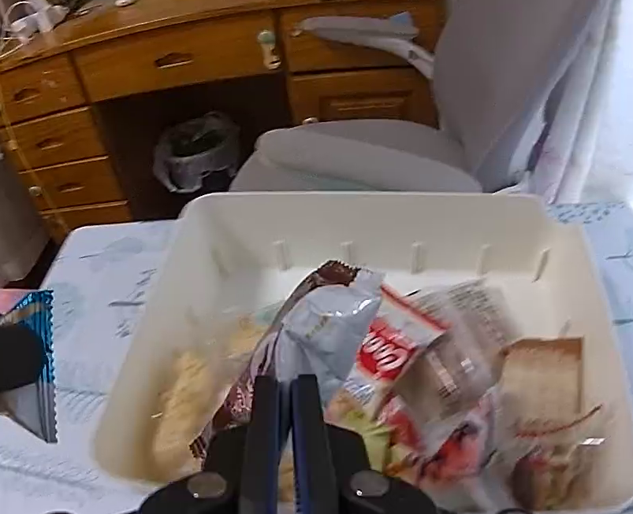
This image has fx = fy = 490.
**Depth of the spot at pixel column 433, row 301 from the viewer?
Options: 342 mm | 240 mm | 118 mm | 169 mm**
342 mm

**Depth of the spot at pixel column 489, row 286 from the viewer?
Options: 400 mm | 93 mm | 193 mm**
400 mm

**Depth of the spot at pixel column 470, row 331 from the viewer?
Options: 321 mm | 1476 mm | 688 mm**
321 mm

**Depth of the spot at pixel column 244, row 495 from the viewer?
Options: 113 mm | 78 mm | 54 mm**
78 mm

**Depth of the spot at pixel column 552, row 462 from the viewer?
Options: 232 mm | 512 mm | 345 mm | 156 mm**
232 mm

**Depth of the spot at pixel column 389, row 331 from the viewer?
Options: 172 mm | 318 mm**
318 mm

